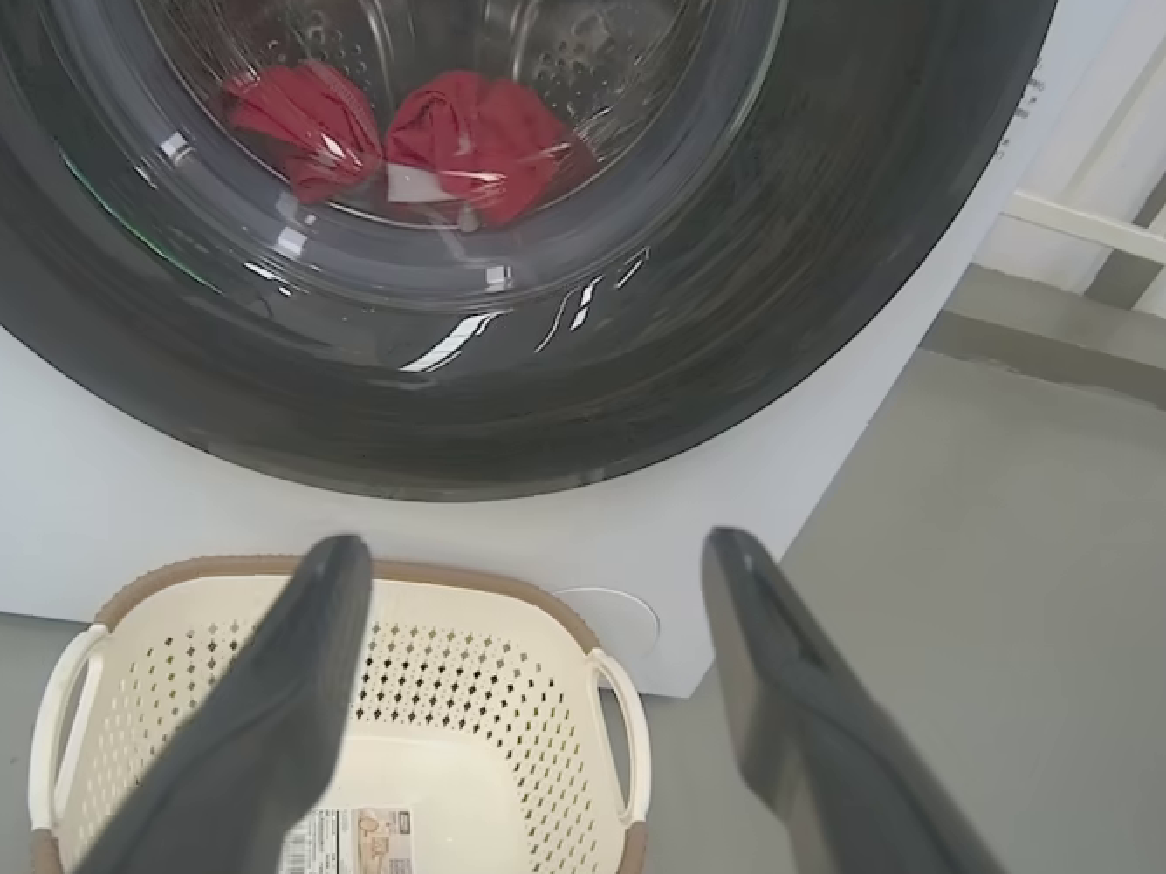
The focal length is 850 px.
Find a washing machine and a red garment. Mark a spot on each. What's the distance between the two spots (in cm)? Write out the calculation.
Washing machine: at (374, 173), depth: about 48.4 cm
Red garment: at (297, 103), depth: about 46.2 cm
Gap in the image plane: about 4.9 cm
Depth gap = 48.4 - 46.2 = 2.2 cm
Distance = sqrt(gap in the image plane^2 + depth gap^2) = sqrt(4.9^2 + 2.2^2) = 5.4 cm
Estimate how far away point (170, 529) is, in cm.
53.8
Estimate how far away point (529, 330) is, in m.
0.422
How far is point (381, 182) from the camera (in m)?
0.489
